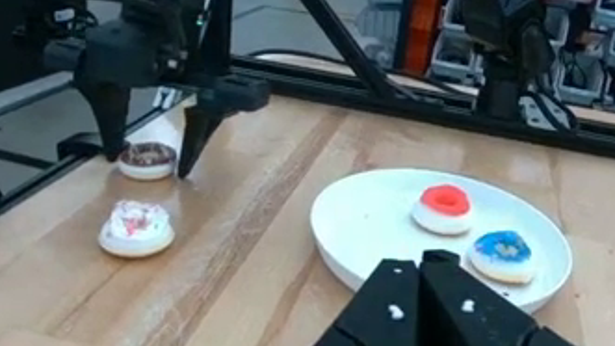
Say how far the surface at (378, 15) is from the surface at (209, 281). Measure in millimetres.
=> I get 2404 mm.
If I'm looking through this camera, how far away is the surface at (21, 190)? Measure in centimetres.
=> Its depth is about 47.7 cm.
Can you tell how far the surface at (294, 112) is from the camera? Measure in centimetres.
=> About 67.8 cm from the camera.
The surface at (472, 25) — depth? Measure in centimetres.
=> The depth is 67.1 cm.
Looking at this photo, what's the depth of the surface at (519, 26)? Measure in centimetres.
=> It's 63.7 cm away.
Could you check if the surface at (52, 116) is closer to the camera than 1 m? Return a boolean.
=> False
